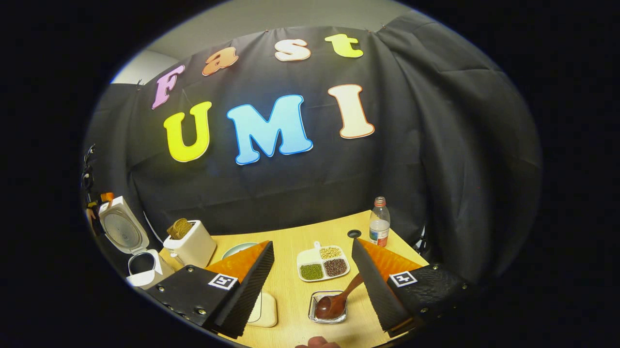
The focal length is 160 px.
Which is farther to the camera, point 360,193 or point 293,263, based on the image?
point 360,193

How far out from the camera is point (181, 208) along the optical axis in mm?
591

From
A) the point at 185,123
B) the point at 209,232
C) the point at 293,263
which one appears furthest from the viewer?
the point at 209,232

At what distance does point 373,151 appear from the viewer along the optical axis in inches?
25.73

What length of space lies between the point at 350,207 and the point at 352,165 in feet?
0.734

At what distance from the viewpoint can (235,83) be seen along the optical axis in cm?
53.1

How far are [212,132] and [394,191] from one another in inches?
35.35

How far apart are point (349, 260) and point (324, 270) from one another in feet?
0.290

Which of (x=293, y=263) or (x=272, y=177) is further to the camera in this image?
(x=272, y=177)

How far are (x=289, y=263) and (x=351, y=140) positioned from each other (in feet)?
1.952

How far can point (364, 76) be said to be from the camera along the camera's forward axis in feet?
1.910

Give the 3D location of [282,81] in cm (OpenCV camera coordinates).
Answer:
(-12.7, -48.8, 56.3)

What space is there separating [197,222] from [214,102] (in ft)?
1.959

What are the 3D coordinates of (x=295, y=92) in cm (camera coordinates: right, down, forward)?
(-6.9, -41.9, 58.1)

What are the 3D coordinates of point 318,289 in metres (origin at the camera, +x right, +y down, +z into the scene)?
(0.021, 0.341, 0.307)

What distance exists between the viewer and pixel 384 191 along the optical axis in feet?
2.236

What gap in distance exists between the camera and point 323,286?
0.316 meters

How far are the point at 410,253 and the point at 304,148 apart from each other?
597mm

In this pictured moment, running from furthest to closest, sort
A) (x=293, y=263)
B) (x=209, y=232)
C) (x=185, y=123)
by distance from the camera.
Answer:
(x=209, y=232) → (x=185, y=123) → (x=293, y=263)

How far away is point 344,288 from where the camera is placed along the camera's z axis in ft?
0.968

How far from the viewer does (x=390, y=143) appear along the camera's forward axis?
63.6 centimetres

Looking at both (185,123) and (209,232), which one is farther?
(209,232)

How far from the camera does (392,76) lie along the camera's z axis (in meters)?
0.550
